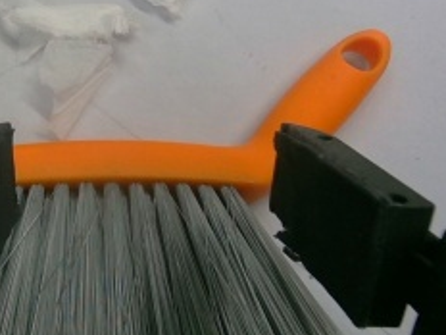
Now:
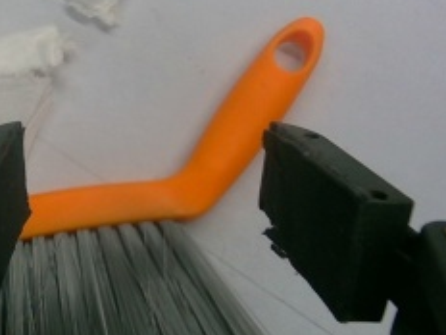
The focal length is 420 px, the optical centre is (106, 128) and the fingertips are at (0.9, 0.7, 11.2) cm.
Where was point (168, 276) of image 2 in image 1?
[230, 252]
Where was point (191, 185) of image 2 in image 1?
[256, 159]
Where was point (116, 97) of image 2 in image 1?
[175, 78]
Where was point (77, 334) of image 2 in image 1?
[121, 291]
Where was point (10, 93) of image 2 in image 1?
[72, 52]
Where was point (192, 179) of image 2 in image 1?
[257, 154]
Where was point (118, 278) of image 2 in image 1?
[172, 243]
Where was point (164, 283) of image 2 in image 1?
[226, 260]
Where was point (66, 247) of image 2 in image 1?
[116, 200]
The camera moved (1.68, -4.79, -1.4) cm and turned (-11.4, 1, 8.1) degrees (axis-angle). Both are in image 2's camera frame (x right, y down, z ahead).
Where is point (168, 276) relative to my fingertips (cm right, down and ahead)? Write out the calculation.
Same point in image 1: (230, 252)
Lens distortion: small
Without the rotation = (230, 252) rotated by (11.4, -1, -8.1) degrees = (228, 148)
Shift in y = 148 - 276 = -128 px
Pixels from centre = 148 - 128 = 20 px
Depth = (focal length * move down - pixels from centre * move ahead) / shift = (420 * (-4.79) - 20 * (-1.4)) / (-128) = (-2011.8 - (-28)) / (-128) = -1983.8 / (-128) = 15.5 cm
Right of the camera = (x - centre x) * depth / focal length = (168 - 106) * 15.5 / 420 = 2.3 cm
Down from the camera = (y - centre y) * depth / focal length = (276 - 128) * 15.5 / 420 = 5.5 cm
Offset = (right, down, depth) - fingertips = (2.3, 5.5, 15.5) - (0.9, 0.7, 11.2) = (1.4, 4.8, 4.3) cm
Would the fingertips close on that exact spot? no
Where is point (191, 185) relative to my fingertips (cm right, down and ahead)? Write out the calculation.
Same point in image 1: (256, 159)
Lens distortion: small
Without the rotation = (256, 159) rotated by (11.4, -1, -8.1) degrees = (246, 54)
Shift in y = 54 - 185 = -131 px
Pixels from centre = 54 - 128 = -74 px
Depth = (focal length * move down - pixels from centre * move ahead) / shift = (420 * (-4.79) - (-74) * (-1.4)) / (-131) = (-2011.8 - 103.6) / (-131) = -2115.4 / (-131) = 16.1 cm
Right of the camera = (x - centre x) * depth / focal length = (191 - 106) * 16.1 / 420 = 3.3 cm
Down from the camera = (y - centre y) * depth / focal length = (185 - 128) * 16.1 / 420 = 2.2 cm
Offset = (right, down, depth) - fingertips = (3.3, 2.2, 16.1) - (0.9, 0.7, 11.2) = (2.4, 1.5, 4.9) cm
Would the fingertips close on that exact spot? no
